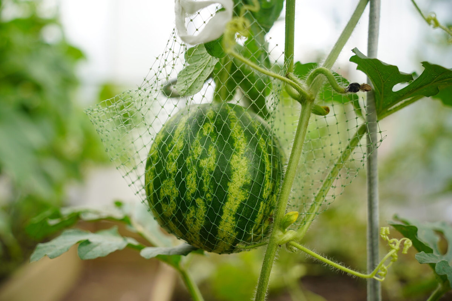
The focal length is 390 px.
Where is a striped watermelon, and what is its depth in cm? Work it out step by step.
Pixel: (214, 176)
Endpoints: (214, 104), (215, 251)
Apparent span = sqrt((215 - 214)^2 + (251 - 104)^2) = 147 px
True span ≈ 13.8 cm
Depth = focal length * true span / apparent span = 390 * 13.8 / 147 = 36.6 cm
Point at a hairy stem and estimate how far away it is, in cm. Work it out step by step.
Pixel: (329, 181)
Endpoints: (297, 238), (364, 124)
Apparent span = sqrt((364 - 297)^2 + (238 - 124)^2) = 132 px
True span ≈ 12.9 cm
Depth = focal length * true span / apparent span = 390 * 12.9 / 132 = 38.1 cm
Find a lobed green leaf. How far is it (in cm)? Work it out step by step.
Pixel: (86, 245)
Endpoints: (34, 250), (142, 246)
Apparent span = sqrt((142 - 34)^2 + (250 - 246)^2) = 108 px
True span ≈ 11.5 cm
Depth = focal length * true span / apparent span = 390 * 11.5 / 108 = 41.5 cm
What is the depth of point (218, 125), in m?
0.367
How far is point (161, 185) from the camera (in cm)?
36.7
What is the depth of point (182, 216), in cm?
35.8
